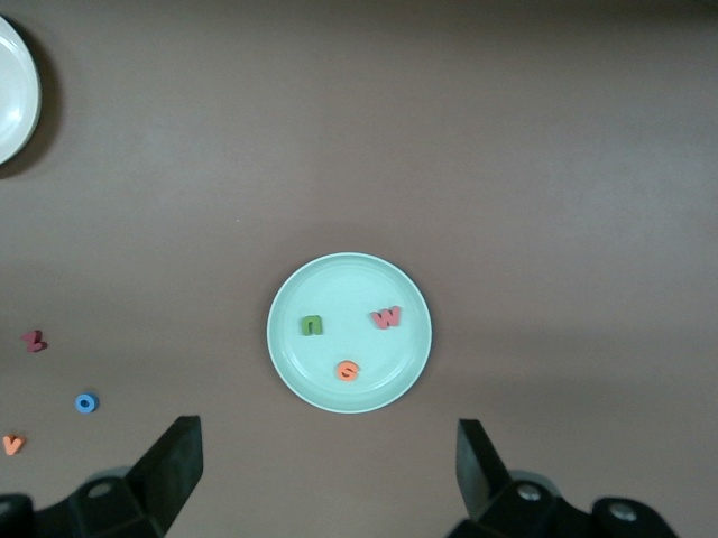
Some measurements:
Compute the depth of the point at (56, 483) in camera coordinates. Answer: about 22.5 in
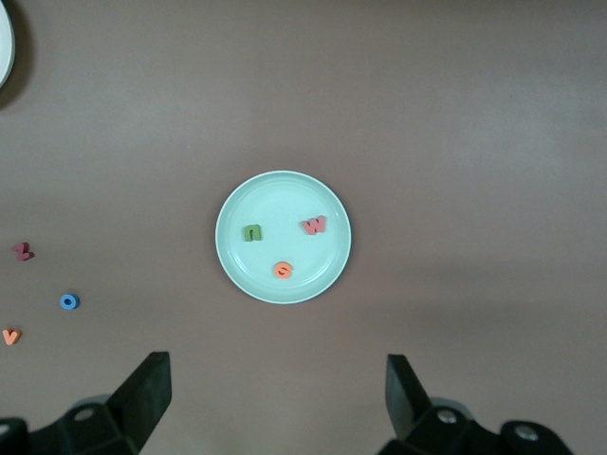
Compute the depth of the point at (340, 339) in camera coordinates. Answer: about 23.0 in
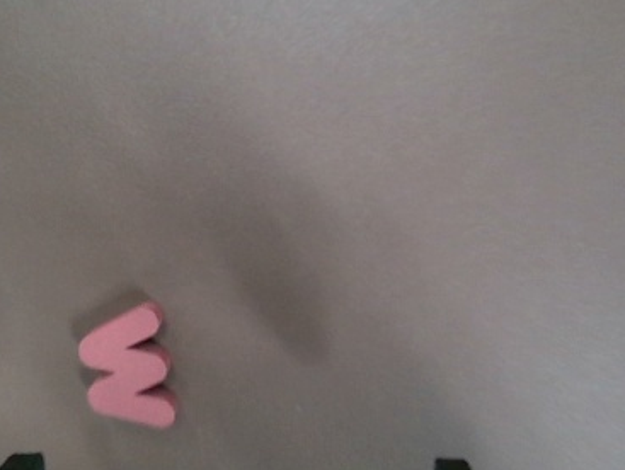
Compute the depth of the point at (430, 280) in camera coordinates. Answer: about 7.6 in
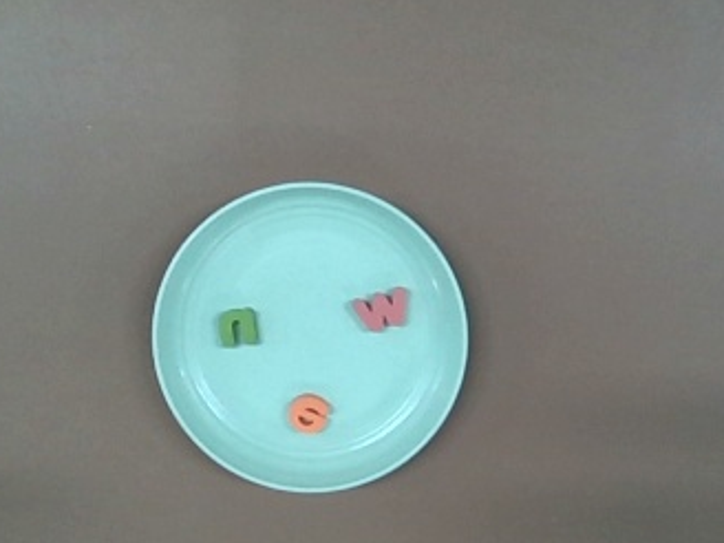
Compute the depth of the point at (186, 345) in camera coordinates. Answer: about 21.7 in
